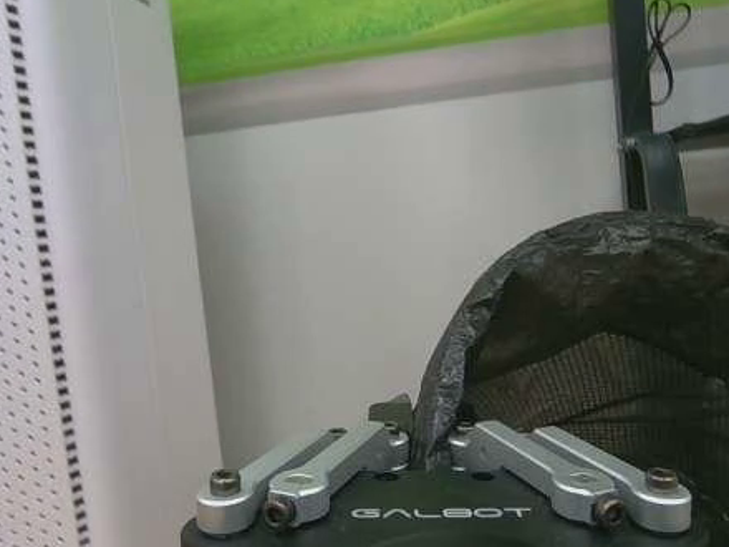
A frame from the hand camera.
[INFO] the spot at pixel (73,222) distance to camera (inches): 24.9
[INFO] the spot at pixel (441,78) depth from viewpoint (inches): 40.4
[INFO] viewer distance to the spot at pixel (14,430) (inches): 25.3
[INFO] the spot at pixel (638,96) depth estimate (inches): 32.9
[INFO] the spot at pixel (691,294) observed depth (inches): 9.5
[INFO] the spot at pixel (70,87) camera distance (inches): 25.0
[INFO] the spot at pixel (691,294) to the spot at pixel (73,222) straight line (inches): 22.3
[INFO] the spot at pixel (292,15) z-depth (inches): 42.0
